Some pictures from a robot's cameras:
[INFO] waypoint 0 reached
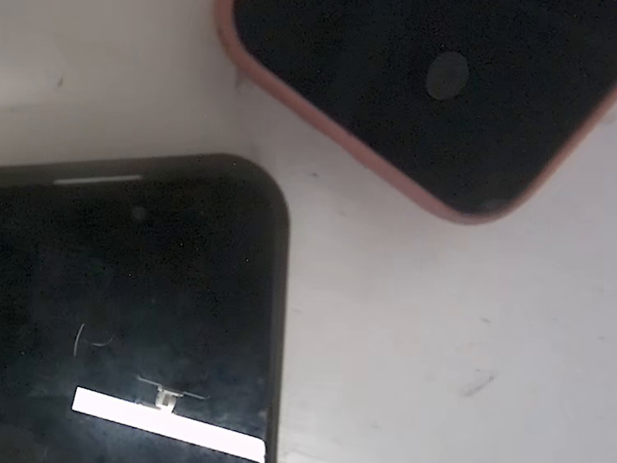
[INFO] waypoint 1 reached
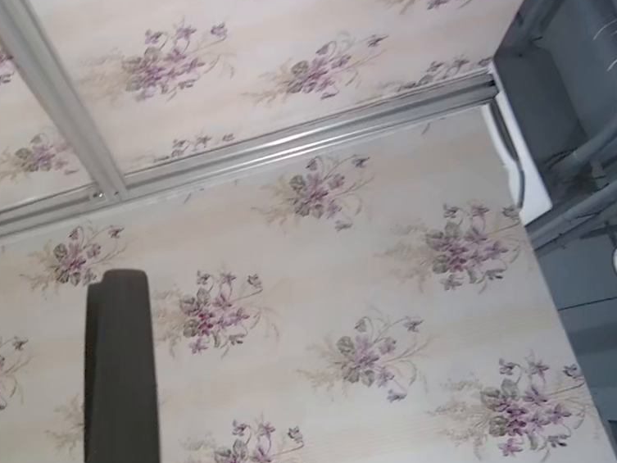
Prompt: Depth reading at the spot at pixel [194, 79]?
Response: approx. 70.6 cm

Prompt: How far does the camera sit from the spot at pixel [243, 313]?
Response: approx. 83.9 cm

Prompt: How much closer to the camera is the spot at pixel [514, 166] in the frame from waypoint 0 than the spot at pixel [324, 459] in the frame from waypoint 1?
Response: 67.3 cm

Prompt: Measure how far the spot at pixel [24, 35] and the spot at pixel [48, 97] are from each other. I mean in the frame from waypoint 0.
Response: approx. 1.2 cm

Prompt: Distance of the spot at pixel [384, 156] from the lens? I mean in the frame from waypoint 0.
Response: approx. 11.9 cm

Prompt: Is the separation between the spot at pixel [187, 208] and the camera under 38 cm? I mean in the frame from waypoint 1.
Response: no

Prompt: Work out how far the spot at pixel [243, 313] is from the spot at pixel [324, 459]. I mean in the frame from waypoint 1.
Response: approx. 21.8 cm

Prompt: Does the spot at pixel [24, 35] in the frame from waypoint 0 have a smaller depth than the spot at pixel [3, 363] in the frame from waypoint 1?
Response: yes

